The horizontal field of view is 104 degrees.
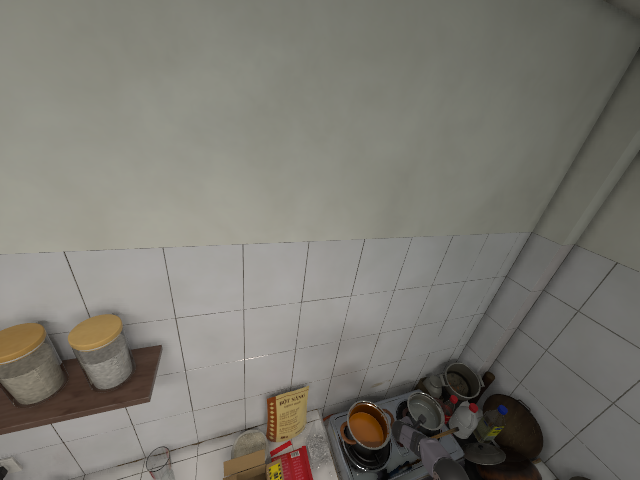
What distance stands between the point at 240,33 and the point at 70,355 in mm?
950

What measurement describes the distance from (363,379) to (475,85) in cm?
133.3

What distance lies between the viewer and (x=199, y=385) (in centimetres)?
93.8

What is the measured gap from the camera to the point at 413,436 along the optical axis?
85.1 centimetres

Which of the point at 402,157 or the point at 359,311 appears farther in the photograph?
the point at 359,311

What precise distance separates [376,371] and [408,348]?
8.15 inches

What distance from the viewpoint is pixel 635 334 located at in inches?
36.54

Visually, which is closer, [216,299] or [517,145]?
[216,299]

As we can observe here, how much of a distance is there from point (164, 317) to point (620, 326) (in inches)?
64.79

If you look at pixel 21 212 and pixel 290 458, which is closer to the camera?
pixel 21 212

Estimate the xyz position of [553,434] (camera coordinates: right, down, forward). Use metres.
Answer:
(1.106, 0.921, 1.181)

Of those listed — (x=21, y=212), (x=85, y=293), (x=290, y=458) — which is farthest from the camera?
(x=290, y=458)

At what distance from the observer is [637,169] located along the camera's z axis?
90.8cm

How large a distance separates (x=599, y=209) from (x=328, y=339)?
1.220 metres

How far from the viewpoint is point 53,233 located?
0.557 meters

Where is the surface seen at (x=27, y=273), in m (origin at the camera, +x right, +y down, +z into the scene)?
(-0.679, 0.078, 0.579)

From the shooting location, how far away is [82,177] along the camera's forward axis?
526 millimetres

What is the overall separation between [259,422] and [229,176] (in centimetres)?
117.6

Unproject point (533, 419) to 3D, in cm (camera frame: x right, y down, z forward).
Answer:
(106.0, 89.1, 123.8)

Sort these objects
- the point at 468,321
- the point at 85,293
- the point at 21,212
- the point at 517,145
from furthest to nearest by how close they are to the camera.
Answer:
the point at 468,321
the point at 517,145
the point at 85,293
the point at 21,212

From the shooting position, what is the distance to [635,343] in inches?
36.57

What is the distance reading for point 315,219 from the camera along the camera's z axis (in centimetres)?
75.5

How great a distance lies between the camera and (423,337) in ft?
4.259
